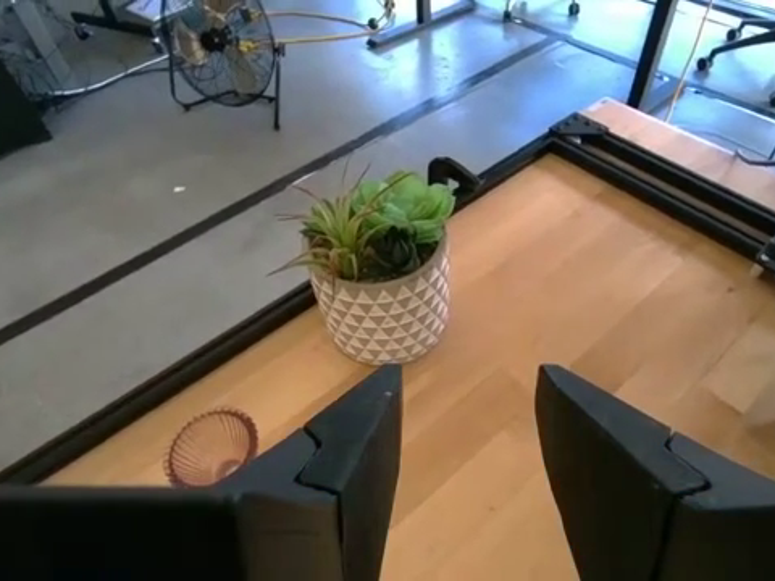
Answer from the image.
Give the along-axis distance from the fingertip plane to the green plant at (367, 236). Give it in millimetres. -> Roughly 321 mm.
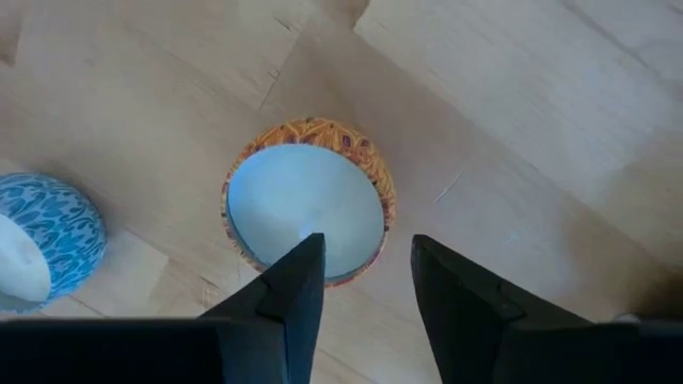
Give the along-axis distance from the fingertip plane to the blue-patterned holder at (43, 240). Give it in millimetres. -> Roughly 29 mm.
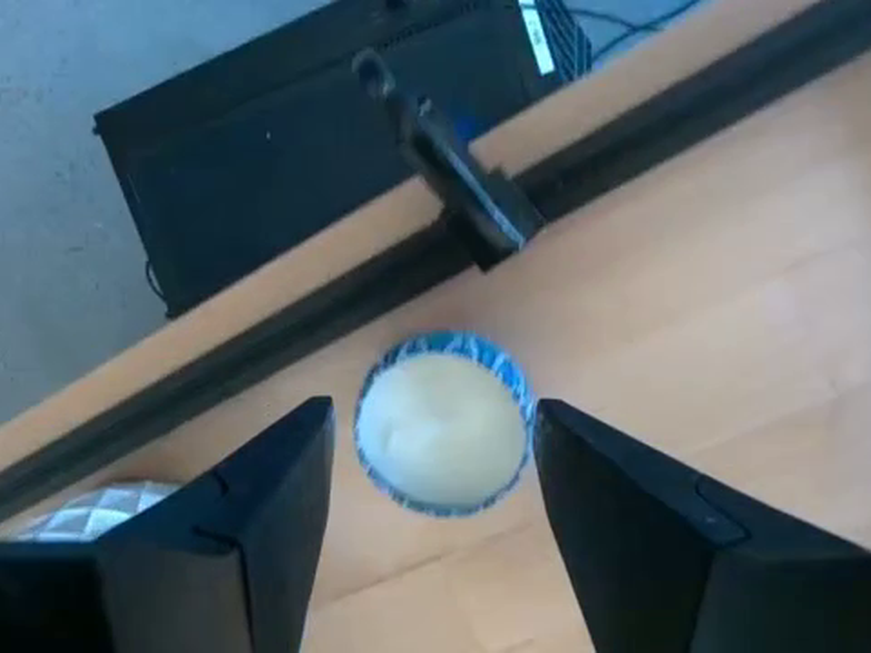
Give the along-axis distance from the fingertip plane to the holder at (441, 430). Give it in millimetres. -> Roughly 78 mm.
